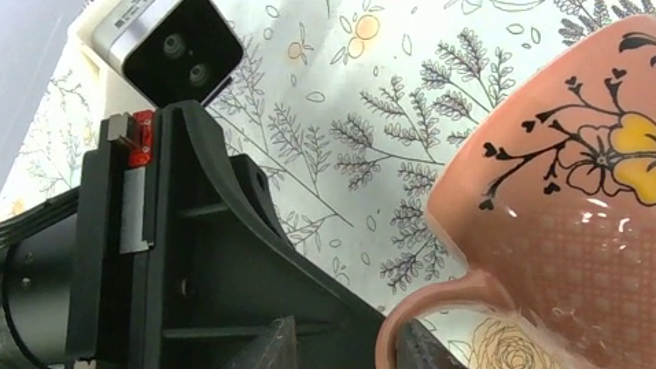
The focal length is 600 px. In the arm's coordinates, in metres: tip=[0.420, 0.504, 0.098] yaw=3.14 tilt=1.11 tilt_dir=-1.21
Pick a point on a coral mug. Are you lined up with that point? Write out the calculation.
Coral mug: pixel (631, 216)
Where the gripper would land if it went straight down: (488, 327)
Gap right in the picture ≈ 0.065 m
Gap up in the picture ≈ 0.024 m
Picture right, in the arm's axes = (cos(yaw), sin(yaw)) = (cos(3.14), sin(3.14)) = (-1.000, 0.002)
Picture up, in the arm's axes = (-sin(yaw), cos(yaw)) = (-0.002, -1.000)
Move = gap right · picture right + gap up · picture up = 0.065 · (-1.000, 0.002) + 0.024 · (-0.002, -1.000) = (-0.065, -0.024) m
Goal = tip + move = (0.420, 0.504) + (-0.065, -0.024) = (0.355, 0.480) m
Distance to move = √((-0.065)² + (-0.024)²) = 0.069 m
Lined up (within 0.02 m)? 0.069 ≥ 0.02, so no
